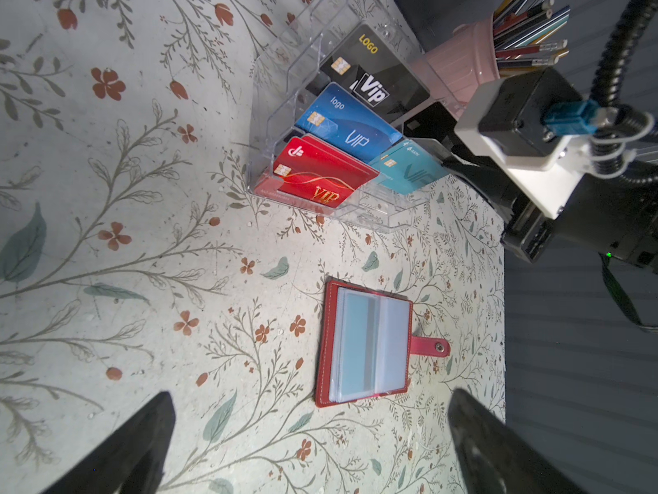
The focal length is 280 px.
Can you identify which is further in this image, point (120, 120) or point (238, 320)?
point (238, 320)

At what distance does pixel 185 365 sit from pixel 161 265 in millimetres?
60

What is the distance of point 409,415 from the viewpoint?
0.358 meters

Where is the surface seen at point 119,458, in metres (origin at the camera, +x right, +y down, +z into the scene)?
(-0.052, 0.049, 0.065)

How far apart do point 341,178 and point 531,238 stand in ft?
0.472

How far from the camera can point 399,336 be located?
13.08 inches

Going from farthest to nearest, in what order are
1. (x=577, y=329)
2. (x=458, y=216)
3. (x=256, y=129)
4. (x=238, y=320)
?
(x=577, y=329) → (x=458, y=216) → (x=256, y=129) → (x=238, y=320)

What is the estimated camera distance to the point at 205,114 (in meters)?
0.187

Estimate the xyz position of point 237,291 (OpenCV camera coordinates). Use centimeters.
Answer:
(-6.7, 3.0, 19.6)

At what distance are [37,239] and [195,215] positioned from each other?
0.077 meters

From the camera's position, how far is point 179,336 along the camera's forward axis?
0.544ft

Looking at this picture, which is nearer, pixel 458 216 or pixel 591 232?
pixel 591 232

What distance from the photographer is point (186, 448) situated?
6.48 inches

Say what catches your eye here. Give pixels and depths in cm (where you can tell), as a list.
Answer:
- clear plastic compartmented box (269, 107)
- pale striped card (357, 341): 27.5 cm

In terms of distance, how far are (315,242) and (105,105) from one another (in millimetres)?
172

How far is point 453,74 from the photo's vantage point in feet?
1.127

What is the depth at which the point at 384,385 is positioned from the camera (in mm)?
305

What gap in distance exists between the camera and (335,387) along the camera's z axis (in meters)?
0.251
